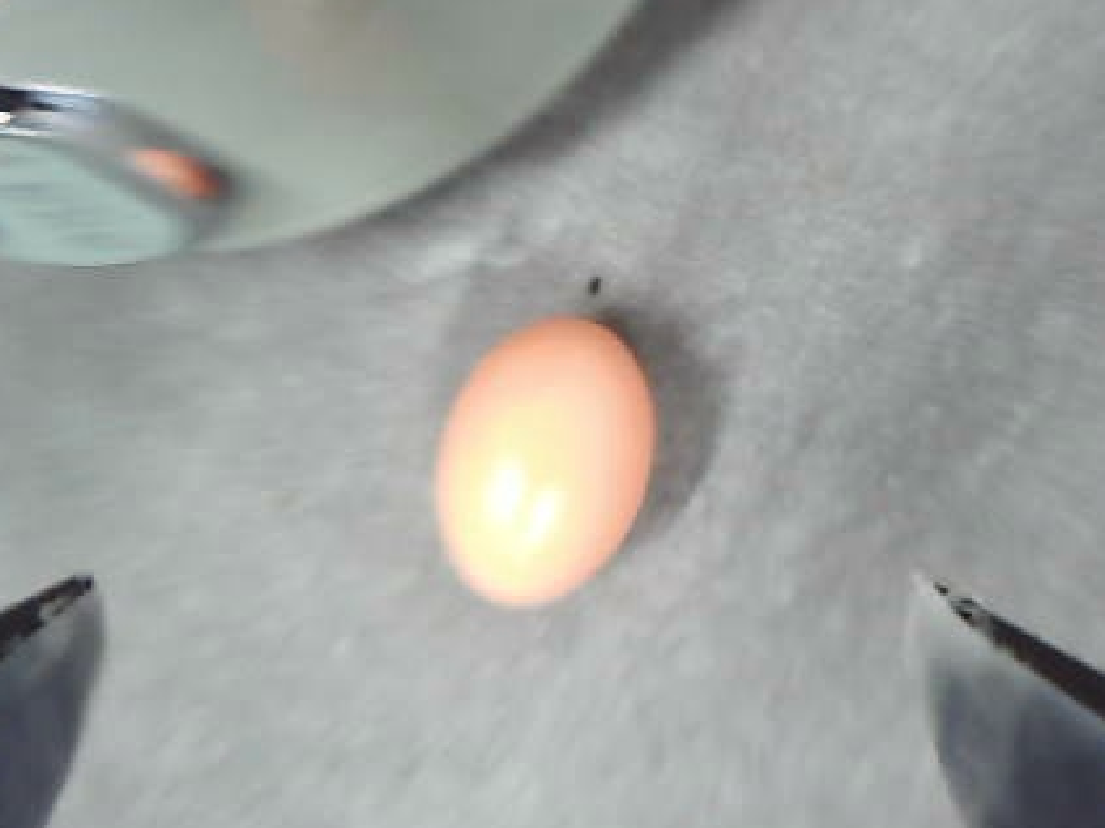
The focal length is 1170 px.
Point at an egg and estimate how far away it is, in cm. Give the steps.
Pixel: (549, 437)
Edges: (503, 604), (584, 321)
Size in the image = √((584 - 503)² + (604 - 321)²) = 294 px
True size ≈ 6.0 cm
Distance from the camera = focal length × true size / size in the image = 1170 × 6.0 / 294 = 23.9 cm
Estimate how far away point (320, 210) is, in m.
0.24
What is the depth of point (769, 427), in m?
0.25
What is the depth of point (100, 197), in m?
0.20
